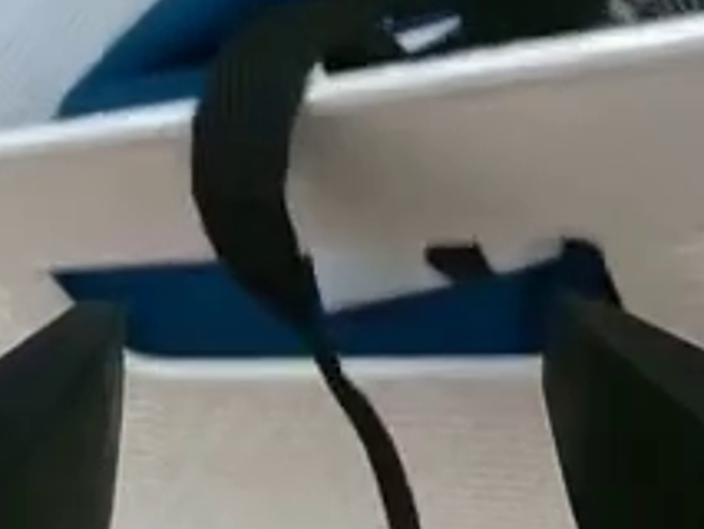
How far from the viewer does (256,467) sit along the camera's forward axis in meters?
0.183

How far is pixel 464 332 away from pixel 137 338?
55mm

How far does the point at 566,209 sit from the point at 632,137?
13 millimetres

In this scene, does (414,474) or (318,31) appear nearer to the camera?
(318,31)

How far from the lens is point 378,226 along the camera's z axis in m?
0.119

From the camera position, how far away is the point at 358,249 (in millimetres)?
123

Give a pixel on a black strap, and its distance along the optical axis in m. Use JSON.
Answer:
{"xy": [262, 183], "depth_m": 0.107}

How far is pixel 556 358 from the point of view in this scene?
0.348 feet

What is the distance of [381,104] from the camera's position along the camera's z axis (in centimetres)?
10.4

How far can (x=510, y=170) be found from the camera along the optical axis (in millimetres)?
107

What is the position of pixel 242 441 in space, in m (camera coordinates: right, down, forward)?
(-0.018, 0.028, 0.176)

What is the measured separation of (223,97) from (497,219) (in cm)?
3.1

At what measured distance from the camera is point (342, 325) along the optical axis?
0.139 metres

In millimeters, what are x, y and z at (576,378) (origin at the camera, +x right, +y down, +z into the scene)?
(20, 10, 101)

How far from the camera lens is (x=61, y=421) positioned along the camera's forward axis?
82 mm

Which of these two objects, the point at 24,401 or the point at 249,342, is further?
the point at 249,342

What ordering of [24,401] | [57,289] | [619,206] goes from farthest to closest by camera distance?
[57,289] → [619,206] → [24,401]

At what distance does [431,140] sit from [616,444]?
0.109 feet
